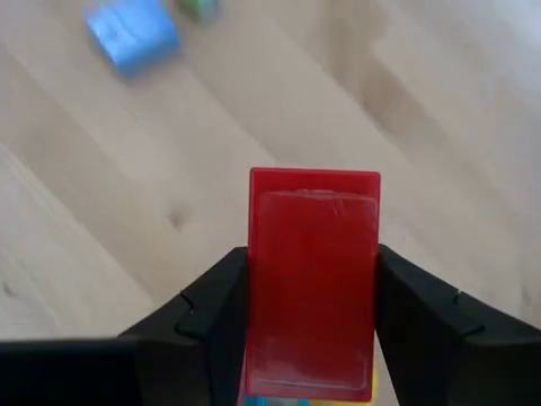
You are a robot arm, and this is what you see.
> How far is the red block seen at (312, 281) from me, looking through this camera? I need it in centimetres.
That's 9.3 centimetres.
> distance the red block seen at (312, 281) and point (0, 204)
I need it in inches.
Roughly 10.5 inches in a straight line.
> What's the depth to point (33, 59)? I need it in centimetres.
Maybe 28.7 centimetres.
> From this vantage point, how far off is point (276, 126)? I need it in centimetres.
Depth: 30.8 centimetres.
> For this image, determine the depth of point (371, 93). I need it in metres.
It's roughly 0.328 metres from the lens.
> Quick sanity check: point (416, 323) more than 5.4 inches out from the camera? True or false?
False.
